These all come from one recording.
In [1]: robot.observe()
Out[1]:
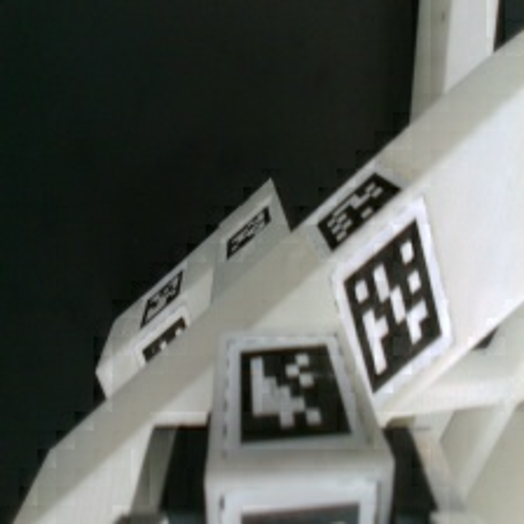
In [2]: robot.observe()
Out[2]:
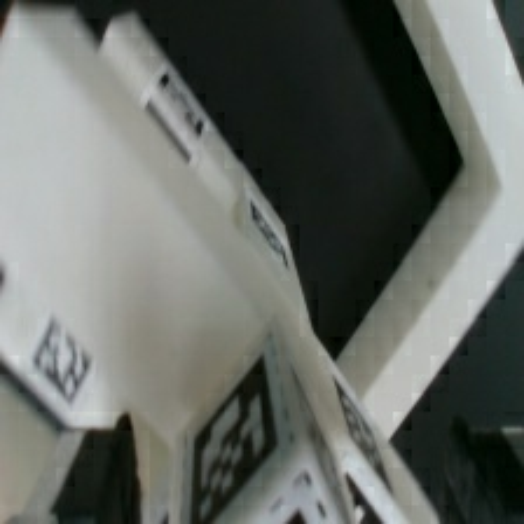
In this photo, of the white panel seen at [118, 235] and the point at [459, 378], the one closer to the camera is the white panel seen at [118, 235].
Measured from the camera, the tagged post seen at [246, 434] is 0.076 metres away.
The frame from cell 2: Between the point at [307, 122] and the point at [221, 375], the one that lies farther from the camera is the point at [307, 122].
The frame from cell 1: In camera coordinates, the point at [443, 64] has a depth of 0.156 metres.
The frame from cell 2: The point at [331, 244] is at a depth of 0.192 metres.
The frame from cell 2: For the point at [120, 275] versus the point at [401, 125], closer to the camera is the point at [120, 275].
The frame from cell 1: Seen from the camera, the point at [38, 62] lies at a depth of 0.167 metres.
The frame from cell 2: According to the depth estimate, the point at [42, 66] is 0.080 metres from the camera.
